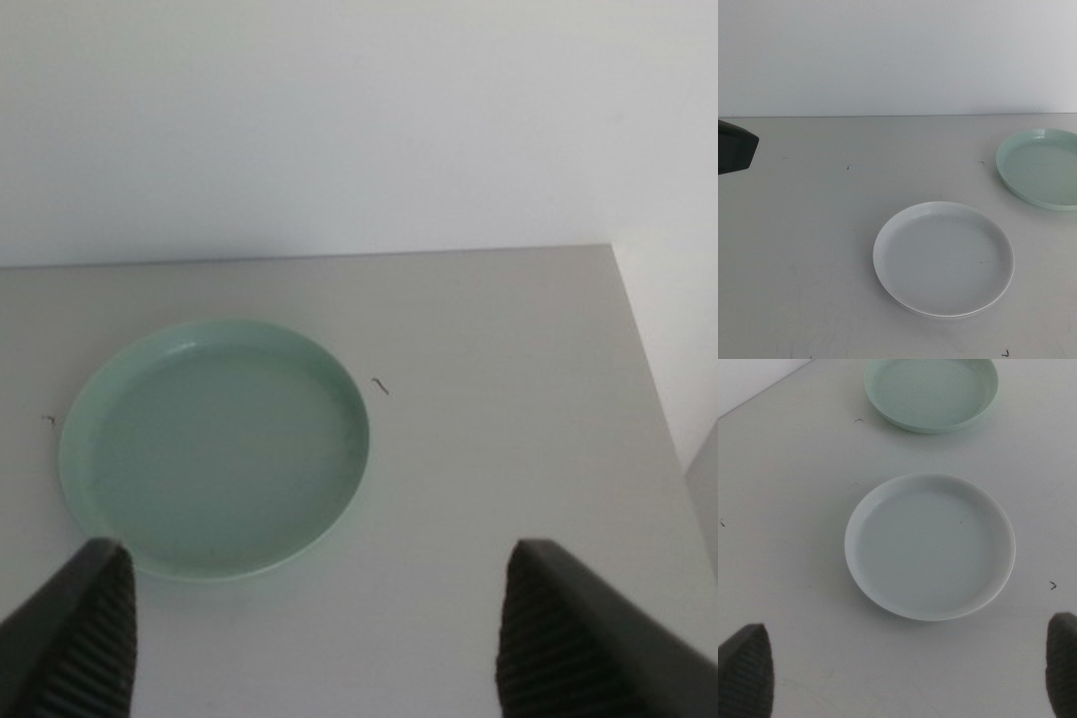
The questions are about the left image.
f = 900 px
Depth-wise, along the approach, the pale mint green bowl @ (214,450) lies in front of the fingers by 0.394 meters.
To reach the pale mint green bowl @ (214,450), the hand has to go left.
